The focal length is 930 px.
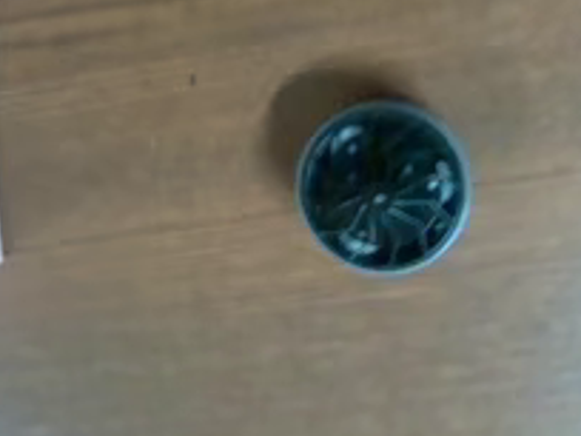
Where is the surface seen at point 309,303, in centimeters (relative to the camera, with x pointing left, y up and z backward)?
(-0.7, -2.8, -31.6)

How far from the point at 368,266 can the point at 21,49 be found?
0.138 m

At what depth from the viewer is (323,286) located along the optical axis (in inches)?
12.35

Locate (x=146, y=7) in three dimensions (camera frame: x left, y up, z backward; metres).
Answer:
(0.048, 0.070, -0.303)

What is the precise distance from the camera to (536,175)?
29.5 centimetres

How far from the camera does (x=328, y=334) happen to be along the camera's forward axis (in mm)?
317

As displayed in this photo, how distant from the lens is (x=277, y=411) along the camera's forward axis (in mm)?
325

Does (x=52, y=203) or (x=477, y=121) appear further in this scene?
(x=52, y=203)

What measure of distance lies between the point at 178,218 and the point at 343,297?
2.42 inches

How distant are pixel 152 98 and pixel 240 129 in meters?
0.032

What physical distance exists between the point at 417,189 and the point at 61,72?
12.7 centimetres

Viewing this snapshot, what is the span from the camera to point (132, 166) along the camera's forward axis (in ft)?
1.035

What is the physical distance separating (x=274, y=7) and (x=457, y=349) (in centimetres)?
12.7

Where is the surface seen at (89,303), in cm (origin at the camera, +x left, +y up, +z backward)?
(6.9, -2.9, -32.8)

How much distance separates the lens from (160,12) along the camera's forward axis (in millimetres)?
303

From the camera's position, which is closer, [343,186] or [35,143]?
[343,186]

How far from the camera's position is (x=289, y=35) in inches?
11.73

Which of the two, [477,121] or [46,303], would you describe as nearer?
[477,121]

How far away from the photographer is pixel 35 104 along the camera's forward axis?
1.037 ft

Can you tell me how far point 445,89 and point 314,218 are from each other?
0.060 metres

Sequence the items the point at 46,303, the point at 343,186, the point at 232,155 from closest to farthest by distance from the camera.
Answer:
the point at 343,186, the point at 232,155, the point at 46,303

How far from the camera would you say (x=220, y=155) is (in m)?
0.310

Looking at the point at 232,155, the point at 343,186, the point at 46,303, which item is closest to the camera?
the point at 343,186
